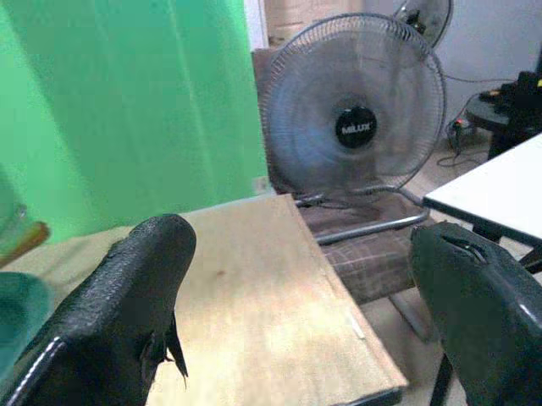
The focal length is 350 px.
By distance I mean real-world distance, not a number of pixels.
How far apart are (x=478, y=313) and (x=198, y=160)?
42.6 centimetres

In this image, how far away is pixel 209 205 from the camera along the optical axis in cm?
49.9

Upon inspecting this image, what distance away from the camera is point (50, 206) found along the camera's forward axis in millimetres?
440

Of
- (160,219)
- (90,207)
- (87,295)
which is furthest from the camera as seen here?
(90,207)

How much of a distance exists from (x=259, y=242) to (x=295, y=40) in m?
0.485

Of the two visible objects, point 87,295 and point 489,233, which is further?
point 489,233

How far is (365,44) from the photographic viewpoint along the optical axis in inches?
27.88

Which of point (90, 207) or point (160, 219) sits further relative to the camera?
point (90, 207)

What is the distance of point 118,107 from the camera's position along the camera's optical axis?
40.9cm

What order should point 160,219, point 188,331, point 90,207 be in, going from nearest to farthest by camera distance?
1. point 160,219
2. point 188,331
3. point 90,207

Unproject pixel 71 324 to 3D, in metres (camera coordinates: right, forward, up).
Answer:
(-0.033, 0.057, -0.020)

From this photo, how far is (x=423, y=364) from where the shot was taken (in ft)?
3.082

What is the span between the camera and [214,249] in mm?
405

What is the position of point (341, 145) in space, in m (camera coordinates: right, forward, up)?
(0.153, 0.767, 0.127)

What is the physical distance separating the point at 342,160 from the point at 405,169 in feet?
0.540

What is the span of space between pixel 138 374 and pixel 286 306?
25.6 cm

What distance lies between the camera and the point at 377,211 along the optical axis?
920mm

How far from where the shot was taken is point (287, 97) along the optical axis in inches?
29.16

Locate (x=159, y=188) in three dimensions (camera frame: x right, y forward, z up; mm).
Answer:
(-153, 467, 20)

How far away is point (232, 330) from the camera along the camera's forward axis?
0.295m

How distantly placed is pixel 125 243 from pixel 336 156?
73.7 cm

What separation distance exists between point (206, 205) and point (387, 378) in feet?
1.092
